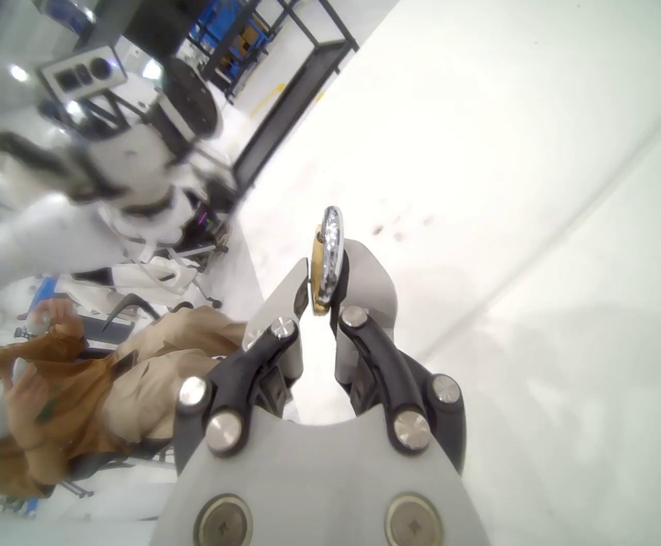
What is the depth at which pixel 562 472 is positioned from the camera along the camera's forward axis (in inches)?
4.15

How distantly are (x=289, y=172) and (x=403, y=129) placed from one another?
204 millimetres

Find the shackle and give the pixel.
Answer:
(330, 248)

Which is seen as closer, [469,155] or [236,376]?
[236,376]

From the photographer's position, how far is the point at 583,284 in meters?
0.126

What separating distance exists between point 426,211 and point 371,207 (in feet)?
0.206

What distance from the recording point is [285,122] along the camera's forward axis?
0.987 metres

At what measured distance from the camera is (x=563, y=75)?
0.549ft

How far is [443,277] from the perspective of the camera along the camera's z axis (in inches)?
7.12

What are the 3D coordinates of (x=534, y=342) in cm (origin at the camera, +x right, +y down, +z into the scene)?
(11.5, 4.4, 13.3)

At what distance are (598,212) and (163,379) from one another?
800 millimetres

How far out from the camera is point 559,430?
113 millimetres

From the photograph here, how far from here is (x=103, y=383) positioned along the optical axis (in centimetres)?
74.9

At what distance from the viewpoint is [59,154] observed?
0.568ft

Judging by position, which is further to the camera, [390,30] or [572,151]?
[390,30]

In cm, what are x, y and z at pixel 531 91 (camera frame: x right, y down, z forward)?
(16.0, -13.4, 18.2)

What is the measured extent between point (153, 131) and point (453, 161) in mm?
253

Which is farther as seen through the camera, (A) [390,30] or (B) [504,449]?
(A) [390,30]
